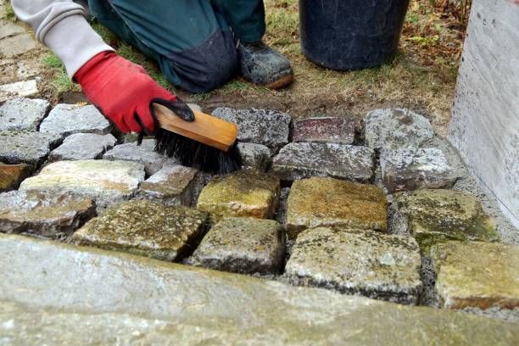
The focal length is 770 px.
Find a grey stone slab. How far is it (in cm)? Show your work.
Position in the image: (358, 264)
Edges: (292, 253), (419, 272)
Apparent size = sqrt((419 - 292)^2 + (272 - 253)^2) = 128 px
Actual size ≈ 16.1 cm
Depth = focal length * actual size / apparent size = 770 * 16.1 / 128 = 96.9 cm
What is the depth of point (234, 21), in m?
1.532
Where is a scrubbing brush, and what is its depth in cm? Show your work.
Position in the image: (196, 138)
Edges: (153, 113), (241, 162)
Apparent size = sqrt((241 - 153)^2 + (162 - 113)^2) = 101 px
Actual size ≈ 15.2 cm
Depth = focal length * actual size / apparent size = 770 * 15.2 / 101 = 115.9 cm
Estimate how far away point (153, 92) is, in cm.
115.4
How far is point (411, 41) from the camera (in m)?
1.623
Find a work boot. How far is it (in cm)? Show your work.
Position in the image: (264, 65)
Edges: (238, 48), (290, 82)
Apparent size = sqrt((290 - 238)^2 + (82 - 48)^2) = 62 px
Actual size ≈ 11.7 cm
Depth = focal length * actual size / apparent size = 770 * 11.7 / 62 = 145.3 cm
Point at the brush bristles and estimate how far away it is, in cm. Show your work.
Position in the image: (197, 153)
Edges: (155, 139), (241, 166)
Apparent size = sqrt((241 - 155)^2 + (166 - 139)^2) = 90 px
Actual size ≈ 13.9 cm
Depth = focal length * actual size / apparent size = 770 * 13.9 / 90 = 118.9 cm
